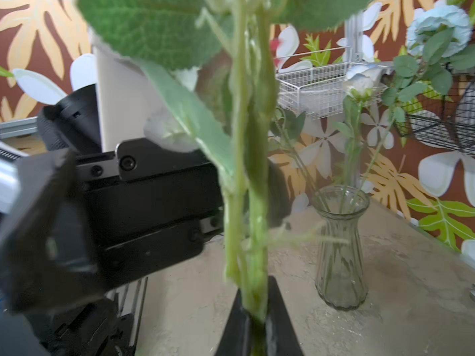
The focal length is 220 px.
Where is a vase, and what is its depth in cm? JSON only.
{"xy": [340, 205], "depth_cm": 40.0}
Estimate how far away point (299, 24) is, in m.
0.068
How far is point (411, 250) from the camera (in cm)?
54.4
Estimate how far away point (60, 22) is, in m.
0.469
